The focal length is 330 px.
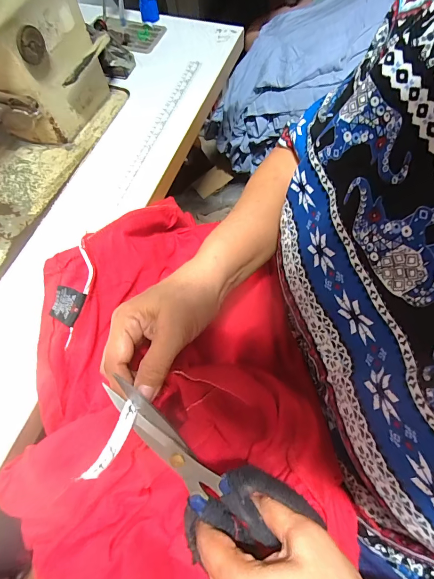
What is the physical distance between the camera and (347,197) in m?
0.242

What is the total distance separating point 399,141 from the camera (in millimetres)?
210

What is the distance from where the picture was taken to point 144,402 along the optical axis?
0.778 feet

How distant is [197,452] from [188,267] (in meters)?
0.187

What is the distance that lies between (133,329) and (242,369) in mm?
98

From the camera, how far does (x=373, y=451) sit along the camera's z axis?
0.222 meters

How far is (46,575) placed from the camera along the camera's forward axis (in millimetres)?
283

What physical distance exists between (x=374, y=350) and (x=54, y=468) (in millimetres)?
275

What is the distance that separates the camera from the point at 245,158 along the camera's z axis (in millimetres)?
958

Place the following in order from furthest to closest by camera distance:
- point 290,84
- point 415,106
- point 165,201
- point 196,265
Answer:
point 290,84
point 165,201
point 196,265
point 415,106

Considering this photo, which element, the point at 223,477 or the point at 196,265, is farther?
the point at 196,265

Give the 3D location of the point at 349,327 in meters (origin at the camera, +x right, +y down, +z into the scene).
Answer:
(0.099, 0.028, 0.255)

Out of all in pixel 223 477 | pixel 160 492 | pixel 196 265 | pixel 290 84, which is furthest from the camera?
pixel 290 84

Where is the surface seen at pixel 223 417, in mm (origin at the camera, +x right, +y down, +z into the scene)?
(5, 107, 292)

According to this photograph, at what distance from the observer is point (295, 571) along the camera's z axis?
198mm

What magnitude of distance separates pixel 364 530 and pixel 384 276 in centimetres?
24.6

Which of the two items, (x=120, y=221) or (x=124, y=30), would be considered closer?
(x=120, y=221)

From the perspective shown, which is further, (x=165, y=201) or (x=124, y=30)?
(x=124, y=30)

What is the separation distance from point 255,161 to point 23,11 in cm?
73.6

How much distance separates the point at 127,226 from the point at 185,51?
1.331 ft

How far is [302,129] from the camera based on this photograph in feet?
1.087

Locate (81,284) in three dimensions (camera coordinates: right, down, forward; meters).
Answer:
(-0.147, -0.006, 0.355)

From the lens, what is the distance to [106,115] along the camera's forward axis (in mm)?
484
